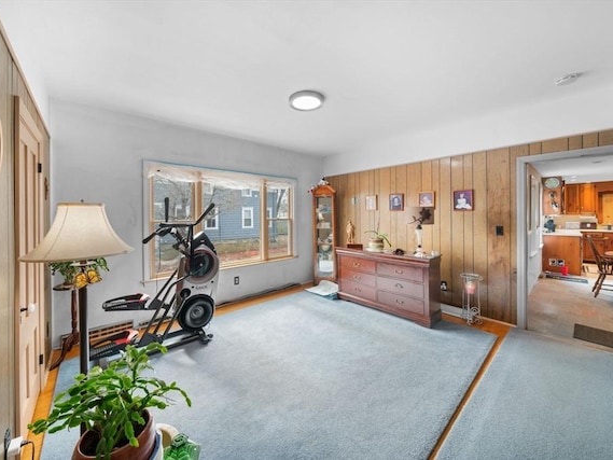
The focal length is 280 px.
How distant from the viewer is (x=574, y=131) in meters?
2.88

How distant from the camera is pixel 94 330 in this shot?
9.79 ft

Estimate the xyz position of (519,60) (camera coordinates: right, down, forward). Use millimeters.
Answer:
(1696, -1348, 2226)

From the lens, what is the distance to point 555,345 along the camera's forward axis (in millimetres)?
2817

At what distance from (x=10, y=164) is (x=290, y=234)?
3946 mm

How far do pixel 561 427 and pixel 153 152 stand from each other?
4.45 meters

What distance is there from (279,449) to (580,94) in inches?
162

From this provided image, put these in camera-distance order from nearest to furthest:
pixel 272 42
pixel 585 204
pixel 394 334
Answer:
pixel 272 42, pixel 394 334, pixel 585 204

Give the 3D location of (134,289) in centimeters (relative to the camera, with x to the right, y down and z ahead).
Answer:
(-206, 71, 327)

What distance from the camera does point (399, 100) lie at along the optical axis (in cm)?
296

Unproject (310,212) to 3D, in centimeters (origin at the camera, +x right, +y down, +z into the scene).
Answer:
(8, -34, 536)

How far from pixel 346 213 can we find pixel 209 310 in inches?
123

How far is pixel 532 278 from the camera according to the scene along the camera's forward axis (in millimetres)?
4899

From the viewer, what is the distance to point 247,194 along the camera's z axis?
14.6 feet

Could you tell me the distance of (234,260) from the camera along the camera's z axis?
172 inches

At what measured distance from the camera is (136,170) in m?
3.27

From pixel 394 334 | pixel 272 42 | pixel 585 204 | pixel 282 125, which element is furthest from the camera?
pixel 585 204

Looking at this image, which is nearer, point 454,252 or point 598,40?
point 598,40

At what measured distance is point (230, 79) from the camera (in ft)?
8.02

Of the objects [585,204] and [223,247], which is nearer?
[223,247]

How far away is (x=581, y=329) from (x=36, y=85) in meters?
5.79

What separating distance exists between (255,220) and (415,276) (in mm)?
2587

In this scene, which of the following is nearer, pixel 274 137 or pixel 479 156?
pixel 479 156
